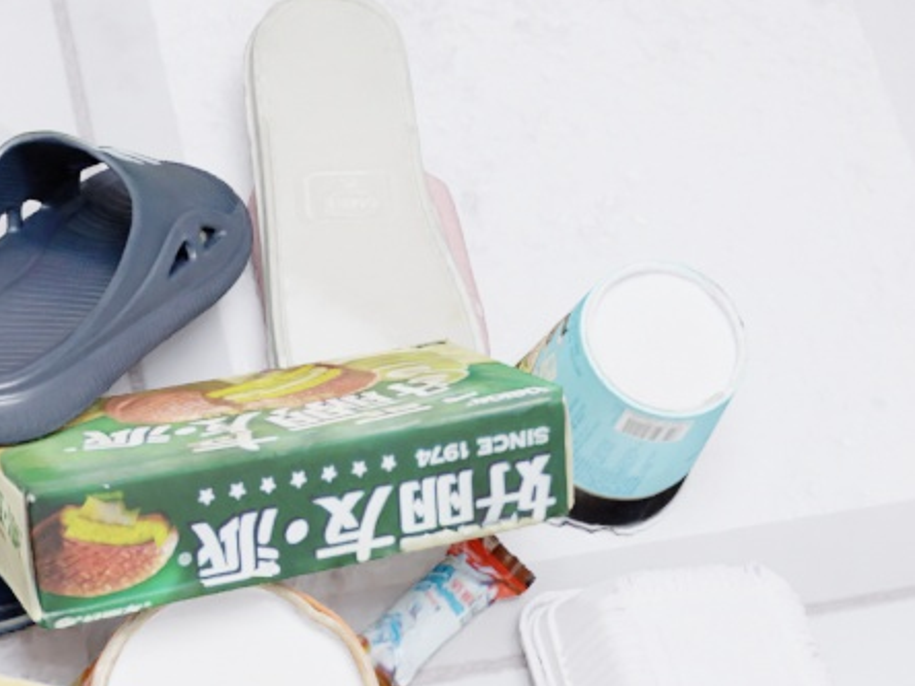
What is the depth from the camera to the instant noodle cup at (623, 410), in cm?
89.9
